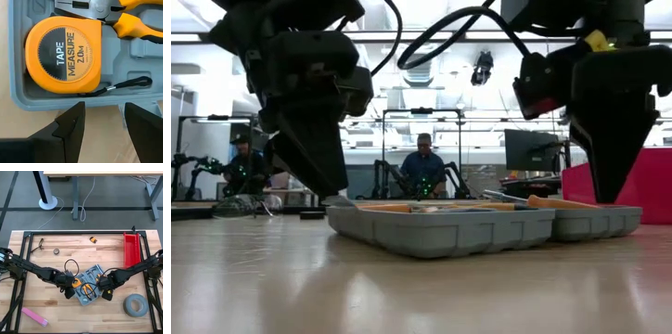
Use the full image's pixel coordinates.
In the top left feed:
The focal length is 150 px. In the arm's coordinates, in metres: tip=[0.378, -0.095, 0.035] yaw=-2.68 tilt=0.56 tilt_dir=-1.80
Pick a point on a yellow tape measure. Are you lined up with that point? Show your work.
Yellow tape measure: at (63, 53)
Spot straight below the gripper: (100, 107)
Offset right in the picture ≈ -0.032 m
Offset up in the picture ≈ 0.041 m
Picture right, in the arm's axes = (cos(yaw), sin(yaw)) = (cos(-2.68), sin(-2.68)) = (-0.895, -0.445)
Picture up, in the arm's axes = (-sin(yaw), cos(yaw)) = (0.445, -0.895)
Move = offset right · picture right + offset up · picture up = -0.032 · (-0.895, -0.445) + 0.041 · (0.445, -0.895) = (0.047, -0.022) m
Target = tip + move = (0.378, -0.095) + (0.047, -0.022) = (0.425, -0.117) m
Length of the move = √(0.047² + (-0.022)²) = 0.052 m
Lined up (within 0.02 m)? 0.052 ≥ 0.02, so no
